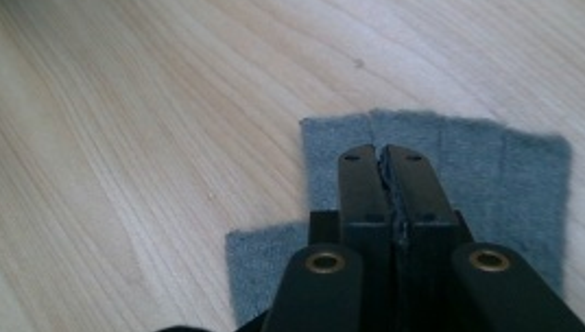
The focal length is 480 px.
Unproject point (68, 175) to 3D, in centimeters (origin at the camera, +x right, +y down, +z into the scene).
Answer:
(-8.5, 0.4, 19.1)

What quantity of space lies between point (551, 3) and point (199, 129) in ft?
0.474

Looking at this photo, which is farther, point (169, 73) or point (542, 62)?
point (169, 73)

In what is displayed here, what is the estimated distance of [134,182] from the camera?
0.606ft

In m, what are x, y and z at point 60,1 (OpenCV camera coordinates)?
(-0.101, -0.073, 0.216)

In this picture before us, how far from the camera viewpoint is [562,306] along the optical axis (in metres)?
0.057

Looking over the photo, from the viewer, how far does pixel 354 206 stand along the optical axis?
8.0 centimetres

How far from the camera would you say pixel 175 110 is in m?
0.190

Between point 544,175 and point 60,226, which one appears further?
point 60,226

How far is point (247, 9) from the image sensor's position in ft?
0.644

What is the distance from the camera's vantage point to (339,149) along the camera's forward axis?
17.1cm

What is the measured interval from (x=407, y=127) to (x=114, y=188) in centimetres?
11.1

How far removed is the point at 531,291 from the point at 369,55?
5.28 inches

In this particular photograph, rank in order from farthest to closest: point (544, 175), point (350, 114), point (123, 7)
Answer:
point (123, 7)
point (350, 114)
point (544, 175)

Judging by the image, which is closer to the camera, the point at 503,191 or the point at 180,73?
the point at 503,191

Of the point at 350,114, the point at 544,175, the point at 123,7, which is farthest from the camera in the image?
the point at 123,7

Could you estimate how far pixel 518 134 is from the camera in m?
0.161

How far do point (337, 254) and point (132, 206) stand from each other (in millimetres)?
129

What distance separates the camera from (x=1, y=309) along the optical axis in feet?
0.596

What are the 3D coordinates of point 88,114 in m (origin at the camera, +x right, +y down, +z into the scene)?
(-0.080, -0.021, 0.197)

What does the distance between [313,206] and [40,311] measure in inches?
4.08

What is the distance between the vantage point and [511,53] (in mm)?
170

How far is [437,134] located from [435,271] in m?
0.101
